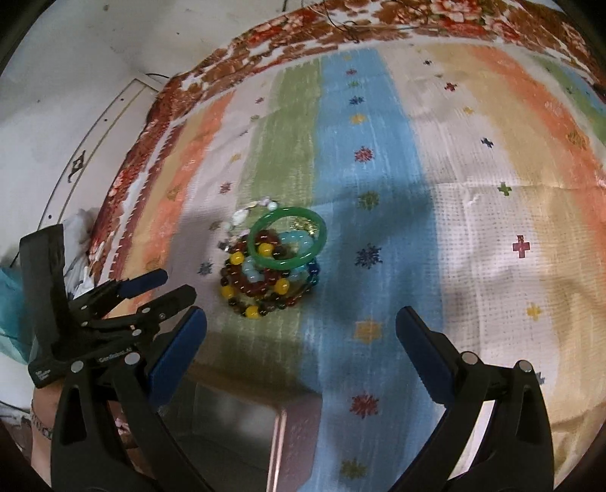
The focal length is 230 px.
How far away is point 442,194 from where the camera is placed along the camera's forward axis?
6.97 inches

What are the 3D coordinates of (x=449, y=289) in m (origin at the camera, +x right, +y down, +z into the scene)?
(0.110, 0.034, 0.149)

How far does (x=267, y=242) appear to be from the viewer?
0.711 ft

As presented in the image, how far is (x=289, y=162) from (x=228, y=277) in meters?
0.155

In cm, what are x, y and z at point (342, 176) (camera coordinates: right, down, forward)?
(4.1, -7.1, 23.2)

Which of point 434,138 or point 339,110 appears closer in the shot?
point 434,138

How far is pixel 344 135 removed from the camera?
0.254 metres

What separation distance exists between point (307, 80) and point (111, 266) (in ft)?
1.881

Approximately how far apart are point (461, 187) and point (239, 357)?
0.861ft

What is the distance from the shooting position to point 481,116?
0.600ft

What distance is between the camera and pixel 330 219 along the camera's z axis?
0.219 meters

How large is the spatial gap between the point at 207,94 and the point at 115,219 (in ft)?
1.495

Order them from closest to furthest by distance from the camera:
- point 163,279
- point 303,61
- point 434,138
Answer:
1. point 434,138
2. point 163,279
3. point 303,61

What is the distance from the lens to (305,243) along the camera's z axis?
0.217 metres

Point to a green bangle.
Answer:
(280, 265)

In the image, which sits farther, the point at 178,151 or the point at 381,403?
the point at 178,151

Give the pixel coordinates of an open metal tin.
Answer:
[234,415]

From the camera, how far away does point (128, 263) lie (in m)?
0.361

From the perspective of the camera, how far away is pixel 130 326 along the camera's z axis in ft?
0.393
